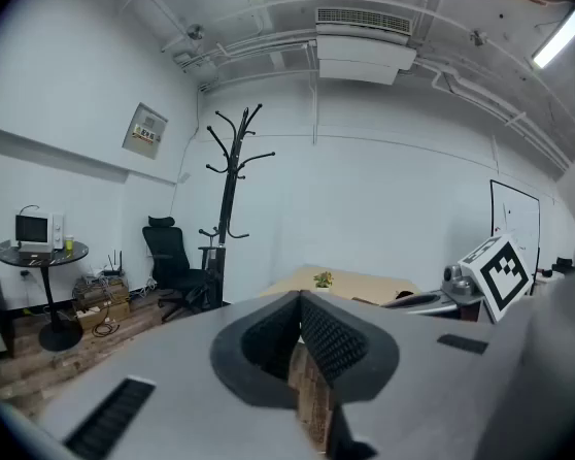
The z-distance from the camera to pixel (163, 153) is 1.55 m.
The z-distance from the camera to pixel (432, 185) is 1.22 m.
The z-distance from the camera to pixel (416, 97) is 1.16 m.
The z-distance from the camera to pixel (159, 137) is 1.43 m.
